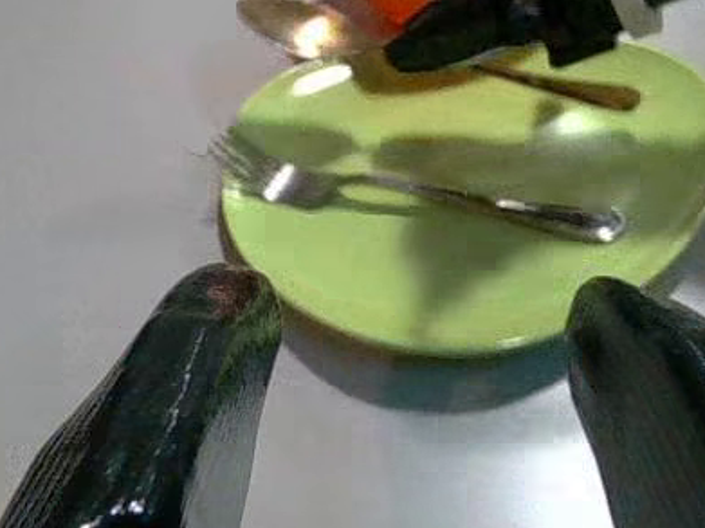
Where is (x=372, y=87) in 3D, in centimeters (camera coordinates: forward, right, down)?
(37.1, 1.0, -9.0)

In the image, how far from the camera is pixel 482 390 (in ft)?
0.80

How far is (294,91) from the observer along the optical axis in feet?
1.23

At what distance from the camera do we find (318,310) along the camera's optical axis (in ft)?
0.87

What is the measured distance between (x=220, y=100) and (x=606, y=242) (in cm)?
22.3

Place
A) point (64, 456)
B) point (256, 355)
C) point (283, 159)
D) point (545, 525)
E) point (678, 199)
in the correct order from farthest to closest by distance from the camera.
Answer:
point (283, 159)
point (678, 199)
point (545, 525)
point (256, 355)
point (64, 456)

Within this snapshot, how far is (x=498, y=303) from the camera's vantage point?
0.841ft

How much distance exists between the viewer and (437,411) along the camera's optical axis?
0.787 feet

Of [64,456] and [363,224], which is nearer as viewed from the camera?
[64,456]

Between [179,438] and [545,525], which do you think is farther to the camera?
[545,525]

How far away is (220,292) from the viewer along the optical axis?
8.5cm

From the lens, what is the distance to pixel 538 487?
216 millimetres

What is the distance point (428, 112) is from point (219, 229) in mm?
115

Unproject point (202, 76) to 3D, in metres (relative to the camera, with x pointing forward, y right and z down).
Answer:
(0.418, -0.086, -0.107)

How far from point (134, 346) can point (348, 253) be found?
8.45 inches

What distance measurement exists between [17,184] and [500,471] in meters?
0.28

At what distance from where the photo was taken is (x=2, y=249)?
337 mm

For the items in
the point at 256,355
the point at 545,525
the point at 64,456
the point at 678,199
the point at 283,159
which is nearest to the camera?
the point at 64,456

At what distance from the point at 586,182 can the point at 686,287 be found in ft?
0.20

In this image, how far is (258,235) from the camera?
30.1 cm

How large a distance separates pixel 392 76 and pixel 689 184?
158mm

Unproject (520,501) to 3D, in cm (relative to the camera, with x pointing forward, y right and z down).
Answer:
(21.4, 4.8, 6.9)

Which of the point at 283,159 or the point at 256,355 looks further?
the point at 283,159
